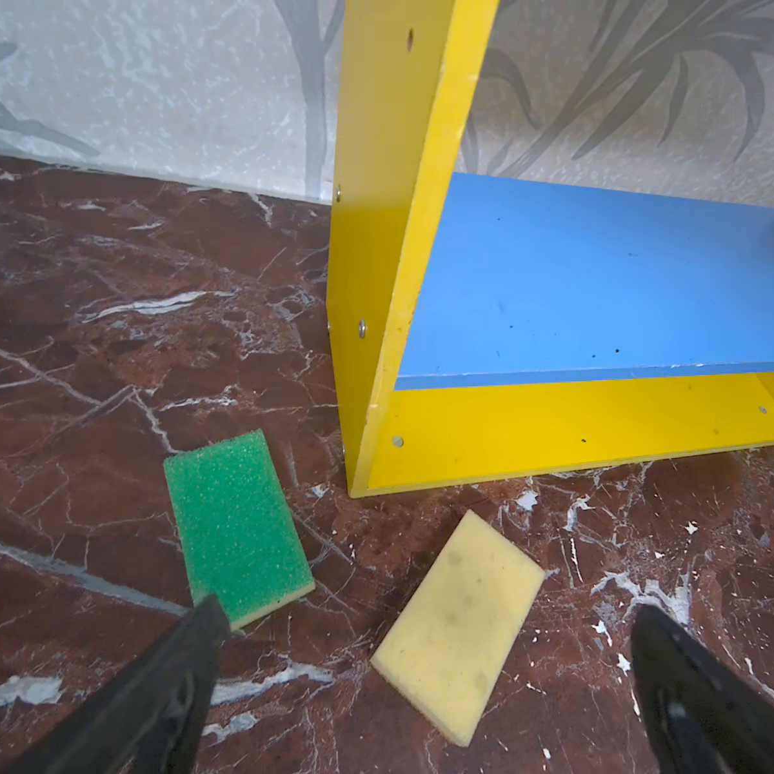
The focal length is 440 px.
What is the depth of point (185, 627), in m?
0.085
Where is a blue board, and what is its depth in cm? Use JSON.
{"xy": [578, 283], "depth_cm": 31.6}
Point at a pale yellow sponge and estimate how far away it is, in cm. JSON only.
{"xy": [441, 654], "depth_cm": 27.0}
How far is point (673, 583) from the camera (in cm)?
35.7
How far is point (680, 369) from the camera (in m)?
0.292
